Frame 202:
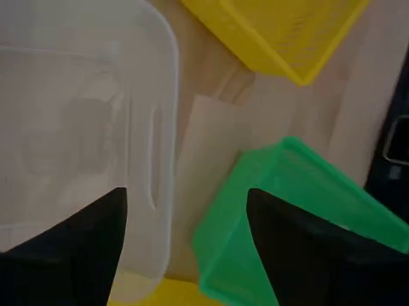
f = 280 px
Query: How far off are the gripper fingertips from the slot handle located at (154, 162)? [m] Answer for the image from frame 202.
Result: 0.102 metres.
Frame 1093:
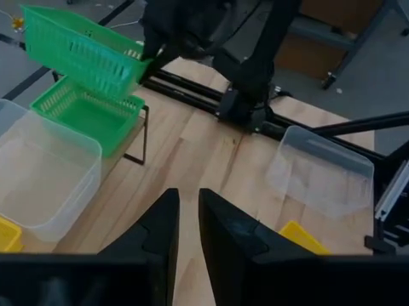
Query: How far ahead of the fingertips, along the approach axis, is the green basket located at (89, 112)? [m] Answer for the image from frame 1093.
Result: 0.399 metres.
